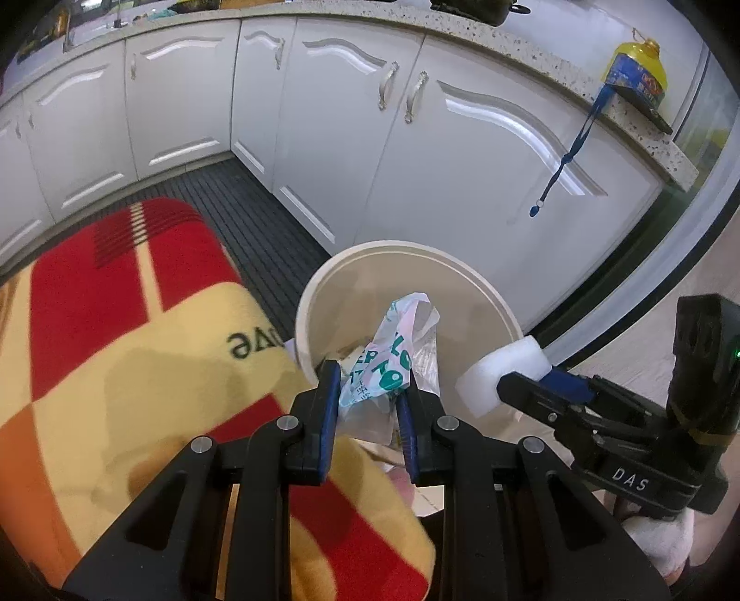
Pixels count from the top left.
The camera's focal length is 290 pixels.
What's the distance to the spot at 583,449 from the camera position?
The spot at 583,449 sits 3.3 in from the camera.
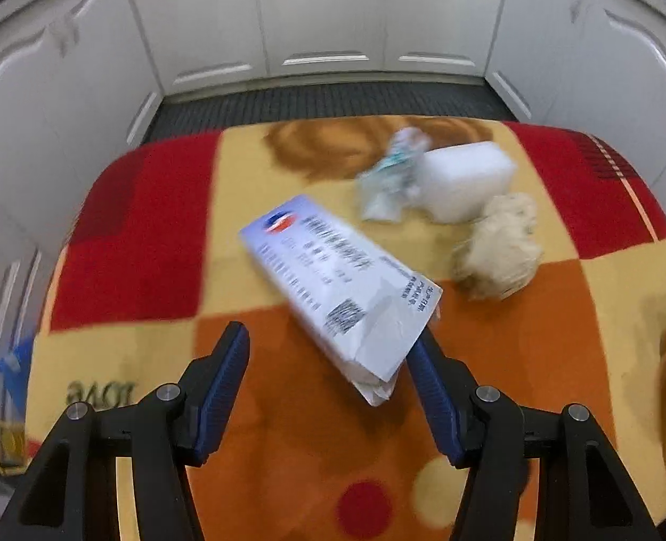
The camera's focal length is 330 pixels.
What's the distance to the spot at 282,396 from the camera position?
The spot at 282,396 sits 6.1 in from the camera.
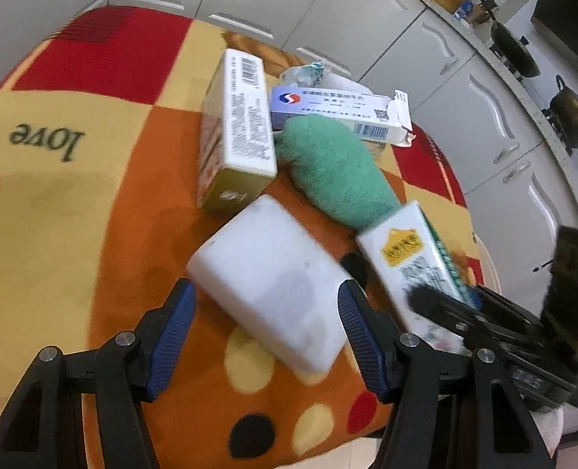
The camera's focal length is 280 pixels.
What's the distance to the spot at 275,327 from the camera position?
The spot at 275,327 sits 5.0 in from the camera.
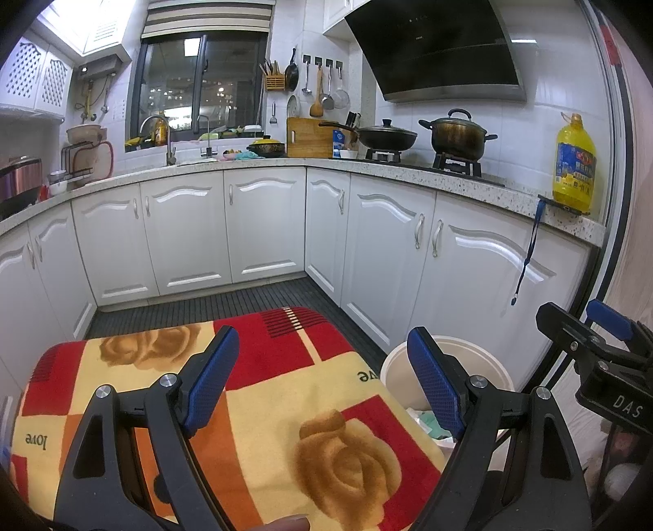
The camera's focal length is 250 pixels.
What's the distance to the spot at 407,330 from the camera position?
The spot at 407,330 sits 32.3 in from the camera.
